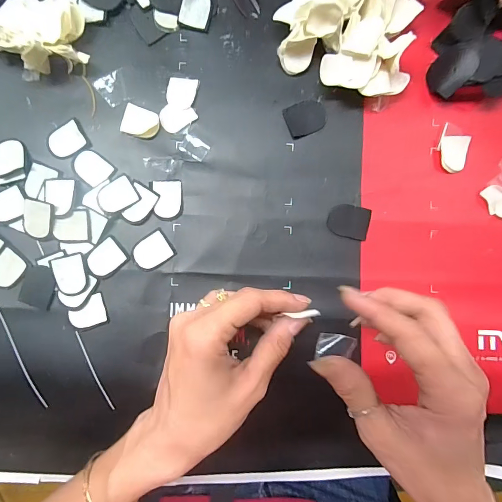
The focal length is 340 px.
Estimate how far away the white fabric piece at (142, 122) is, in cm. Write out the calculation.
Endpoints: (122, 116), (159, 130)
True size ≈ 3.3 cm
Apparent size = √((159 − 122)² + (130 − 116)²) = 40 px
Distance = focal length × true size ÷ apparent size = 340 × 3.3 ÷ 40 = 28.1 cm
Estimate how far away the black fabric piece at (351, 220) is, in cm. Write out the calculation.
Endpoints: (327, 216), (369, 226)
True size ≈ 3.6 cm
Apparent size = √((369 − 327)² + (226 − 216)²) = 43 px
Distance = focal length × true size ÷ apparent size = 340 × 3.6 ÷ 43 = 28.5 cm
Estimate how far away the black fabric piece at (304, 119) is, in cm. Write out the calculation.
Endpoints: (286, 125), (325, 110)
True size ≈ 3.6 cm
Apparent size = √((325 − 286)² + (125 − 110)²) = 42 px
Distance = focal length × true size ÷ apparent size = 340 × 3.6 ÷ 42 = 29.1 cm
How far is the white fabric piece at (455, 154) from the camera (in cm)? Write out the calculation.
Endpoints: (455, 135), (455, 173)
True size ≈ 3.2 cm
Apparent size = 173 − 135 = 38 px
Distance = focal length × true size ÷ apparent size = 340 × 3.2 ÷ 38 = 28.6 cm
